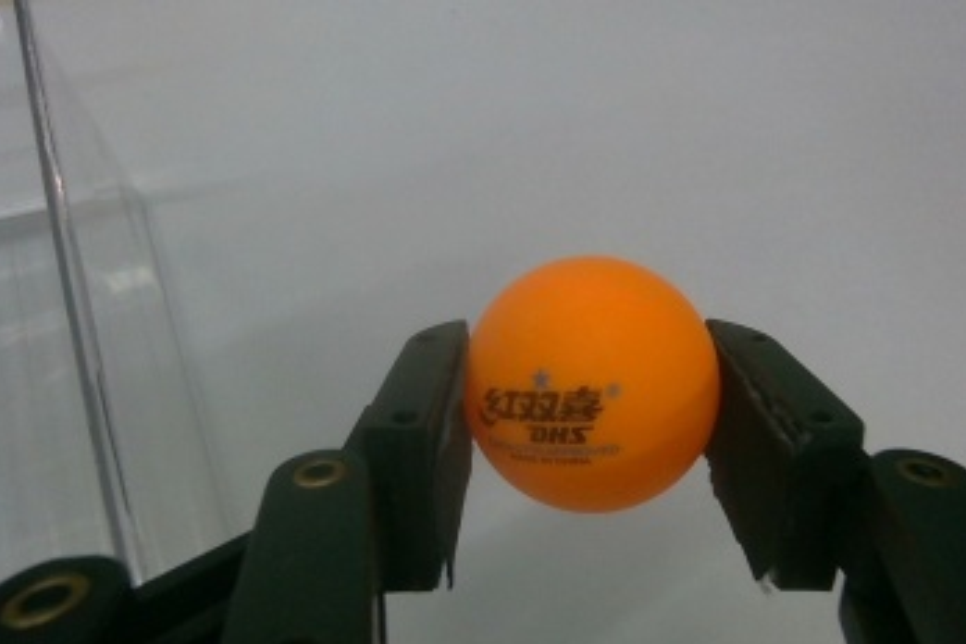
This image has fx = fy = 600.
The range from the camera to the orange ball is 2.7 in.
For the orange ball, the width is 1.3 in.
